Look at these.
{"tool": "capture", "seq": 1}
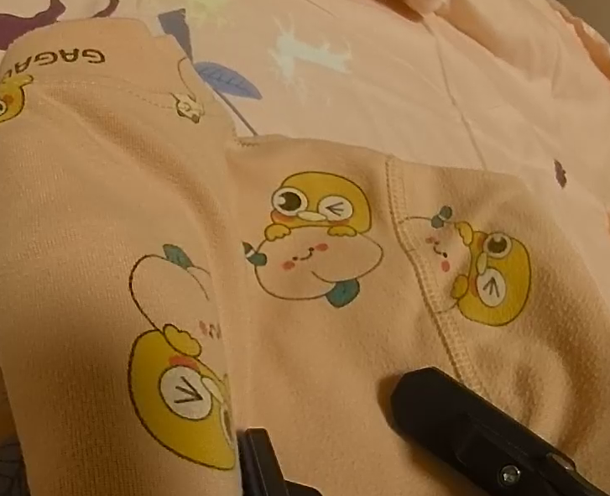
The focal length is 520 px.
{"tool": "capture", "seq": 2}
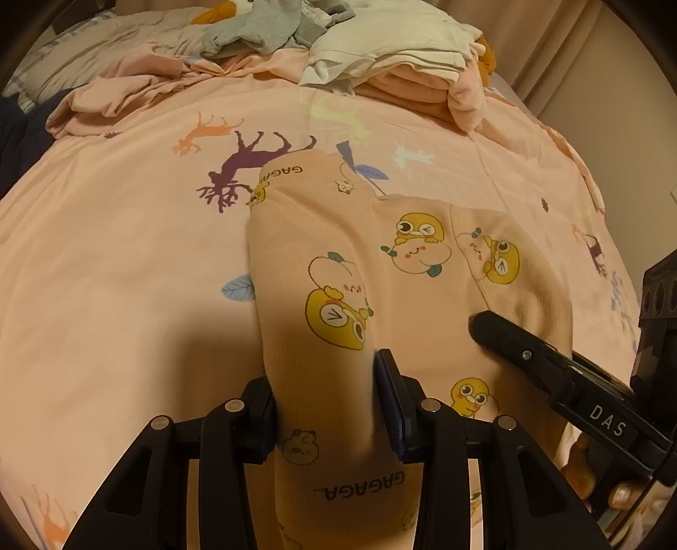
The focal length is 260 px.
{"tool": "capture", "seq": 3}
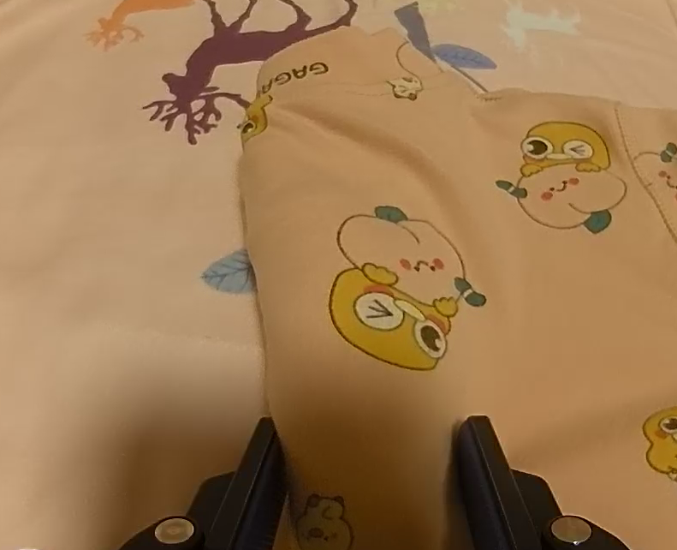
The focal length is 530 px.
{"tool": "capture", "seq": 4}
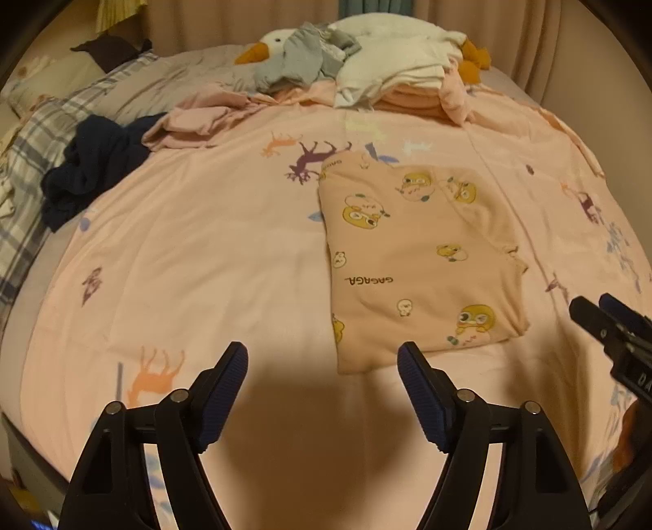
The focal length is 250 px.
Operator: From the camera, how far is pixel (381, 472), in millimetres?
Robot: 135
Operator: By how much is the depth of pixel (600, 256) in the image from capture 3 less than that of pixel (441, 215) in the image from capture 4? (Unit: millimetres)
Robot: 81
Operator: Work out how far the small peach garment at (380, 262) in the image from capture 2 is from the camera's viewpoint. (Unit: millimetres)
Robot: 148
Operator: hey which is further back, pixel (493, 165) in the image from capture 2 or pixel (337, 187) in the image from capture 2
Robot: pixel (493, 165) in the image from capture 2
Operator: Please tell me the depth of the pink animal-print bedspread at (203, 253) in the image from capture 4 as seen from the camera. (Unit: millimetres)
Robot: 241
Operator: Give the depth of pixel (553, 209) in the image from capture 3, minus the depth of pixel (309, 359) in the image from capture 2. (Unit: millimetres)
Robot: 68
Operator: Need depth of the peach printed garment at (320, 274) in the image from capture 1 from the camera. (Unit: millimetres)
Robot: 151
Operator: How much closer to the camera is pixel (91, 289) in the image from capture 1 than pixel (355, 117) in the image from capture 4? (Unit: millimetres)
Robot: 312
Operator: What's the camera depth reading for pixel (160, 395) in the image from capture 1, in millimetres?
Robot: 80
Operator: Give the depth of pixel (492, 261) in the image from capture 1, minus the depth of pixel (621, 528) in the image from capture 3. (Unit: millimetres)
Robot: 55
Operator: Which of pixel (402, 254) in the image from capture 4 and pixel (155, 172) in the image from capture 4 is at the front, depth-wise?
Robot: pixel (402, 254) in the image from capture 4
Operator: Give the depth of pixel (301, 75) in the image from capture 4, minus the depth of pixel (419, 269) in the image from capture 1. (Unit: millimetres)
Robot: 245
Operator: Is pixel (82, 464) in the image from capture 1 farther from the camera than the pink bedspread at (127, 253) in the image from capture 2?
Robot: no
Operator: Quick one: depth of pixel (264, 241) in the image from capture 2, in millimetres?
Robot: 116
